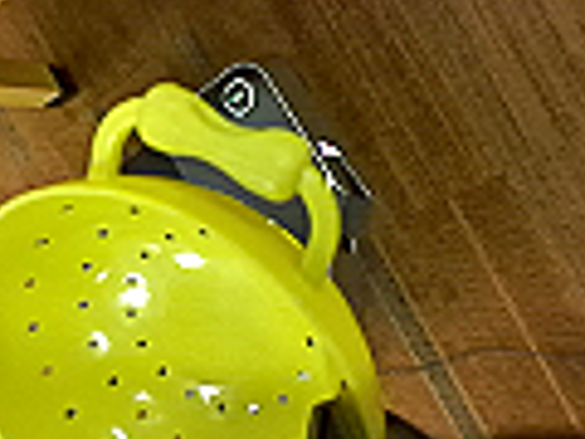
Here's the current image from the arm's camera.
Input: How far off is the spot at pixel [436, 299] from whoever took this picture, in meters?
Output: About 1.01 meters.
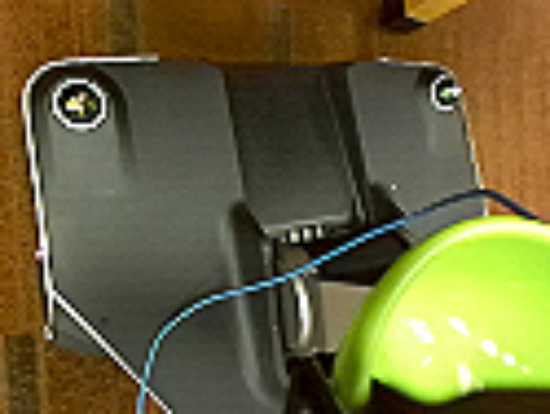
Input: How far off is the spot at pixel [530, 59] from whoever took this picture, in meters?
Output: About 1.21 meters.
